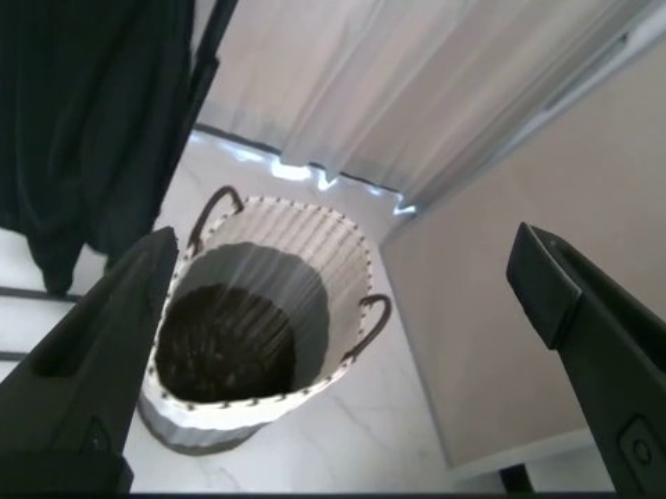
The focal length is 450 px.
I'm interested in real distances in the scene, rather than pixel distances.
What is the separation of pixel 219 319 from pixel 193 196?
47.4 cm

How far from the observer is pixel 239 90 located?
145.2cm

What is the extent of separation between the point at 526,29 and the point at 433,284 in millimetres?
873

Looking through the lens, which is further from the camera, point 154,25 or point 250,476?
point 250,476

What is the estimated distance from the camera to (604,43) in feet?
4.681

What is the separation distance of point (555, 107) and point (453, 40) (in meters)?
0.400

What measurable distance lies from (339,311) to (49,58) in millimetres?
694

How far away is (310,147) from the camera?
1.633 metres

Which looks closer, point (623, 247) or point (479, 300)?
point (623, 247)

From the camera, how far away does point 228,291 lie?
107.3cm

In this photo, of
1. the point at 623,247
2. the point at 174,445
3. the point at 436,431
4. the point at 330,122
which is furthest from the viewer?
the point at 330,122

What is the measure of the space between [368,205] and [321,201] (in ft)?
0.759

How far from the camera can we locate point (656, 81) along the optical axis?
1.113 meters

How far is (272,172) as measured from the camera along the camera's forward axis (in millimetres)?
1613

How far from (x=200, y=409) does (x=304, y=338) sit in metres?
0.466

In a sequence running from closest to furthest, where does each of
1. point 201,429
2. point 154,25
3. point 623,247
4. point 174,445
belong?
point 154,25 < point 201,429 < point 174,445 < point 623,247

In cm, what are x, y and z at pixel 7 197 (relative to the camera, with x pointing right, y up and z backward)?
(-46.8, 7.5, -61.9)

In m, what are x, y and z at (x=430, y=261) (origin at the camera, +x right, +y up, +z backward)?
(0.327, -0.040, -1.537)

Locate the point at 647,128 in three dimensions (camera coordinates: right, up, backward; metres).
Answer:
(0.748, 0.289, -1.101)

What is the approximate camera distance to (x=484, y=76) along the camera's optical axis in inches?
62.86

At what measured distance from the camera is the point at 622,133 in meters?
1.144

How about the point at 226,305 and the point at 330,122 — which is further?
the point at 330,122

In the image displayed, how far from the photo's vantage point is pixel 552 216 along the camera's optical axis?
1231 millimetres
